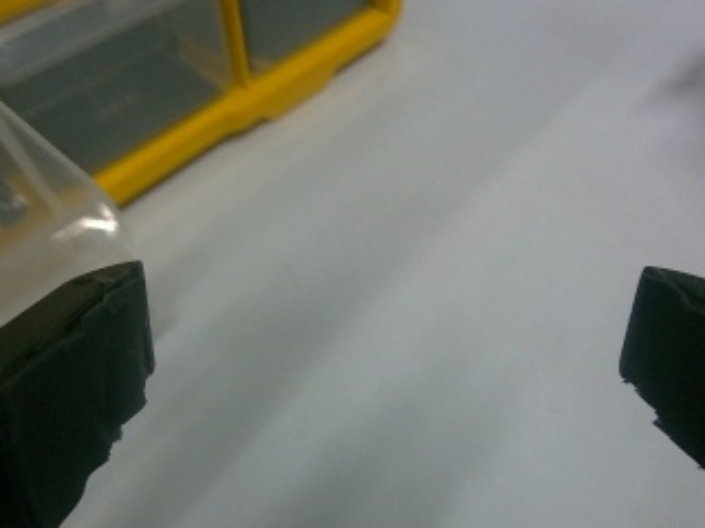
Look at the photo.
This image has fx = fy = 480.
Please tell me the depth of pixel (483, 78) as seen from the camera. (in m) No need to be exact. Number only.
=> 0.33
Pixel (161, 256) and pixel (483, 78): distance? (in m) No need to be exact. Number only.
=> 0.24
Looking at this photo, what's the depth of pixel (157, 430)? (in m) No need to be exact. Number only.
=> 0.19
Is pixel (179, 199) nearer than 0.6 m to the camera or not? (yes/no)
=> Yes
